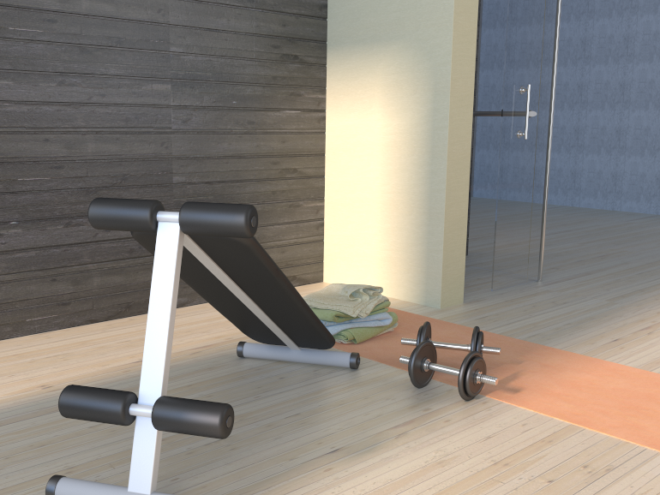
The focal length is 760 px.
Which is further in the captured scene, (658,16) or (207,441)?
(658,16)

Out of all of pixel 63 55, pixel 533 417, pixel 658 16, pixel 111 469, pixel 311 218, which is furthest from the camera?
pixel 658 16

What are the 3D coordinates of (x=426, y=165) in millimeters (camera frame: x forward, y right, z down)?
(3920, 494, -419)

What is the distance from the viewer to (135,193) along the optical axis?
11.9ft

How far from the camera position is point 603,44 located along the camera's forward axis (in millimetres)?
8618

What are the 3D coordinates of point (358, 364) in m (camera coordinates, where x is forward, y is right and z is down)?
(2.93, 0.11, 0.45)

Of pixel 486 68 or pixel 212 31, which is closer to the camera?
pixel 212 31

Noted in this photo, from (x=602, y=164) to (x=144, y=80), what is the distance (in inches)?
257

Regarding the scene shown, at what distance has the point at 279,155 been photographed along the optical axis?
4.21 metres

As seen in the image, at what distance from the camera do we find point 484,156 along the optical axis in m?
4.89

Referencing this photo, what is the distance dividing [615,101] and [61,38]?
6891 mm

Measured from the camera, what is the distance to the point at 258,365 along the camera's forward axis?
2.98 m

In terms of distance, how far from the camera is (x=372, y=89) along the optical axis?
13.6 ft

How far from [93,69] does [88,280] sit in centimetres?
95

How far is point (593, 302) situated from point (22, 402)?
9.70 feet

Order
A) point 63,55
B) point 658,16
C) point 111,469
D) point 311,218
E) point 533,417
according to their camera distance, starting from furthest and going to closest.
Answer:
point 658,16 → point 311,218 → point 63,55 → point 533,417 → point 111,469

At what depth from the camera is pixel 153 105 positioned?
3628mm

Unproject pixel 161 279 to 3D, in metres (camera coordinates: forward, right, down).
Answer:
(1.87, -0.42, 0.08)

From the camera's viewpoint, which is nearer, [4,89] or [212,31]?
[4,89]

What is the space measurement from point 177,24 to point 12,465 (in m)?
2.31

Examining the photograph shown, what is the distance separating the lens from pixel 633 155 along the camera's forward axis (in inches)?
334

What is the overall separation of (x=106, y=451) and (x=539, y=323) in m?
2.27

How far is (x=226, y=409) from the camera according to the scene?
68.6 inches
